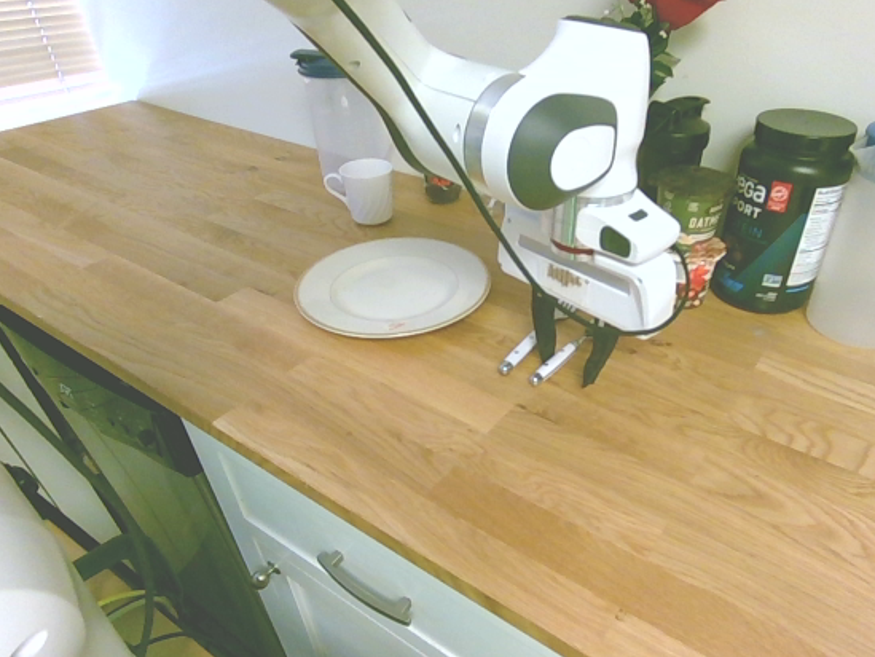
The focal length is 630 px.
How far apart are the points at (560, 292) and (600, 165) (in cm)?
17.4
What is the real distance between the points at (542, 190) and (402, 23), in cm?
15.4
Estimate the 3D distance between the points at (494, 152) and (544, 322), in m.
0.26
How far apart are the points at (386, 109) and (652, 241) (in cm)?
23.9
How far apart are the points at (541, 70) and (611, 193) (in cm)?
12.3
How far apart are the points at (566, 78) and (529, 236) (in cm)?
19.8
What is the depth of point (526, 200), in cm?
46.3
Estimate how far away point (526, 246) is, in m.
0.64
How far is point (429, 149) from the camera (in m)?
0.50
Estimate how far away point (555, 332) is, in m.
0.70
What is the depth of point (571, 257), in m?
0.60
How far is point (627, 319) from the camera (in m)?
0.58
